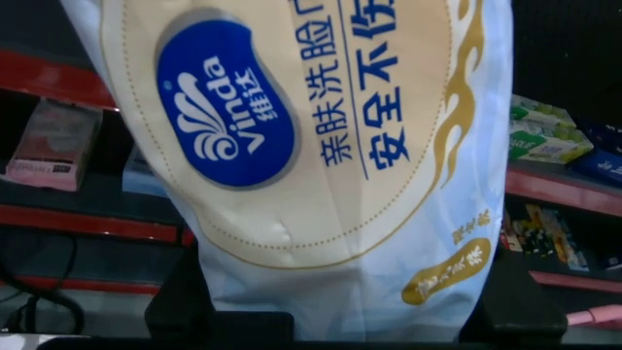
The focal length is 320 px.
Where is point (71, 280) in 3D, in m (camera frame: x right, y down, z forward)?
(-0.679, 0.294, 0.882)

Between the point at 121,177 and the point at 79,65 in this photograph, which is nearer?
the point at 79,65

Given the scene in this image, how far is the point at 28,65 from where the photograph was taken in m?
0.302

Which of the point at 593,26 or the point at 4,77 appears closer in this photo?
the point at 4,77

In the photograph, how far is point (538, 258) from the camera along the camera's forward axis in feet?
3.211

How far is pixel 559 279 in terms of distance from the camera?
0.983 metres

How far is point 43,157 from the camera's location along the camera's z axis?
62.2 cm

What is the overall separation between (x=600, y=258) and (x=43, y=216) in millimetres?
1579

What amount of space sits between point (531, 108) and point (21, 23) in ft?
2.127

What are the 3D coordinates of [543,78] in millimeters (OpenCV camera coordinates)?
(508, -215, 686)

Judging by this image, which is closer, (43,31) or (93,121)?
(43,31)

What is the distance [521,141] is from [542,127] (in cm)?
4.6

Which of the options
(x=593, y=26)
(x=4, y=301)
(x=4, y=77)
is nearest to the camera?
(x=4, y=77)

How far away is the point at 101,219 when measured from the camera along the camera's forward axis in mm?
649

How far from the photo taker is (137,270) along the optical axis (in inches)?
37.43

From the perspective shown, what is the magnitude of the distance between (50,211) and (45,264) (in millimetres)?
383

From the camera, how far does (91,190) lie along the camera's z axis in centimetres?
65.7

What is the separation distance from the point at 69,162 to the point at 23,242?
45.7 cm

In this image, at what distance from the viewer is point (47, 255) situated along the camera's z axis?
88.4cm

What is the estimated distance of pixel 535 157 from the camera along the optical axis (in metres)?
0.484

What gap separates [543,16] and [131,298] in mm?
1277

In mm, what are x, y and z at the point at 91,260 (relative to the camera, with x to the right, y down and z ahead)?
(-647, 246, 919)

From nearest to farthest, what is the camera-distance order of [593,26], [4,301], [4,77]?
[4,77] → [593,26] → [4,301]
